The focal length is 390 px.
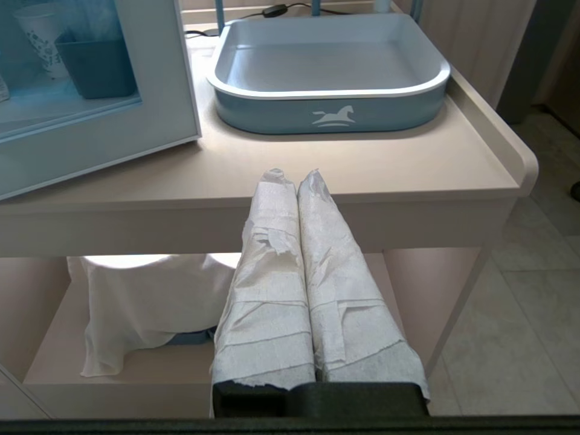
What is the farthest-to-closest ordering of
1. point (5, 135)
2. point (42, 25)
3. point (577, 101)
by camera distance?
point (577, 101) > point (42, 25) > point (5, 135)

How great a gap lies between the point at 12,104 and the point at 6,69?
51mm

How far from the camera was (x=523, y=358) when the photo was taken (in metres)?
1.25

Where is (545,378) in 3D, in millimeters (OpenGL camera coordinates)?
(756, -479, -1214)

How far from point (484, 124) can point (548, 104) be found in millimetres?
2266

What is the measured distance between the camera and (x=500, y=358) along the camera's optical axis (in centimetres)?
125.1

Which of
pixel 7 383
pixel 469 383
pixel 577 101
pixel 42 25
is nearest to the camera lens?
pixel 42 25

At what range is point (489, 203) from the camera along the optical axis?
0.47m

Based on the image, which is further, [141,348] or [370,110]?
[141,348]

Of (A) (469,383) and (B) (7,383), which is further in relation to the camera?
(A) (469,383)

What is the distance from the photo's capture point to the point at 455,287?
606mm

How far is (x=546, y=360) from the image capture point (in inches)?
49.36

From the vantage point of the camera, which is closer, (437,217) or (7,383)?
(437,217)

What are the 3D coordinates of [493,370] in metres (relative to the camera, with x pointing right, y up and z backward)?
(0.611, -0.462, -1.222)

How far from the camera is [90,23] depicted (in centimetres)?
45.8

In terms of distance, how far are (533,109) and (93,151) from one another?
249.8cm

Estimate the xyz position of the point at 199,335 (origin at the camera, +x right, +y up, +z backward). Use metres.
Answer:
(-0.194, -0.250, -0.817)

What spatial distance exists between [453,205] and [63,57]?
503mm

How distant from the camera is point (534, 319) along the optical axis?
4.420 feet

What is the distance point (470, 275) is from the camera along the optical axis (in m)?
0.56

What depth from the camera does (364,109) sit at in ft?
1.69

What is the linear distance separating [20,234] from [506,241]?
1598 mm

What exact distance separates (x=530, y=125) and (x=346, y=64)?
1835 mm
